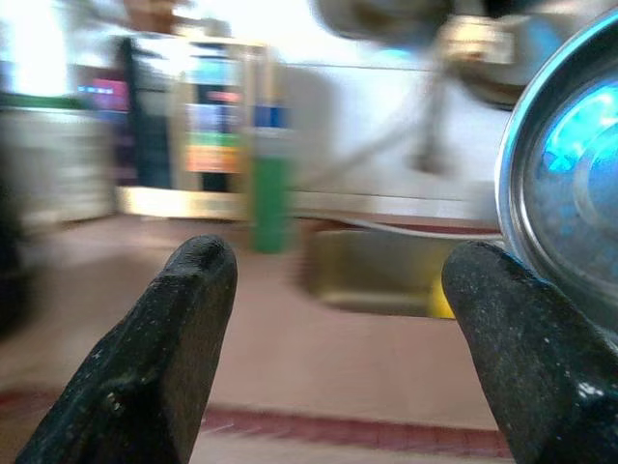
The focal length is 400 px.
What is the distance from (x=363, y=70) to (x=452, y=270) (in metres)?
0.681

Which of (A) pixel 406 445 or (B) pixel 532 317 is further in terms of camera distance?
(A) pixel 406 445

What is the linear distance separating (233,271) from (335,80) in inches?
26.79

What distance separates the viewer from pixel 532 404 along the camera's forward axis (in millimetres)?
65

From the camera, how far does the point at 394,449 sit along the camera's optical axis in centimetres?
25.1

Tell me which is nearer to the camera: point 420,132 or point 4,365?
point 4,365

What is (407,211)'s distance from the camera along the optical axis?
0.779 meters

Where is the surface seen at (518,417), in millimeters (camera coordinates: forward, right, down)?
(69, 37, 33)

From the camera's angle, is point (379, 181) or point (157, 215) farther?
point (379, 181)

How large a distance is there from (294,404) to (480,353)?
218 mm

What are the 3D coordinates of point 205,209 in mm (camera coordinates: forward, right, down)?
(620, -169, -33)

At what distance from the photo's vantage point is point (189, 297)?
0.070m

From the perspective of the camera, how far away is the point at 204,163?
596 millimetres

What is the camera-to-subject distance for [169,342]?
6.1 centimetres

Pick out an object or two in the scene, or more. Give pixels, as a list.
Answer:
- sink (372, 273)

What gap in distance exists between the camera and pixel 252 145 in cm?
50.6

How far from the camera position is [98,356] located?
6.1cm

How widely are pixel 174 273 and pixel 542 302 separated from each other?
0.069 metres
